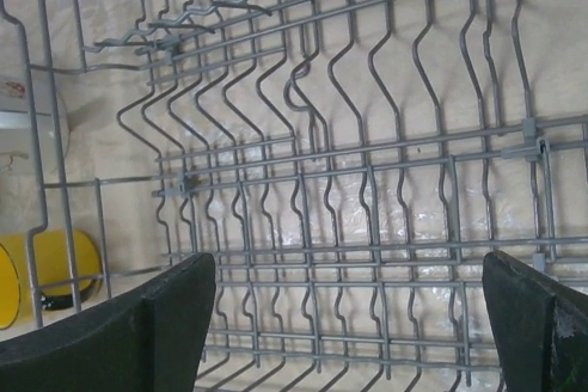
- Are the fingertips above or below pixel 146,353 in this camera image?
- Above.
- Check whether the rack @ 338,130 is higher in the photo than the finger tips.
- Yes.
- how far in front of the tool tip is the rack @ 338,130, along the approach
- 7.4 inches.
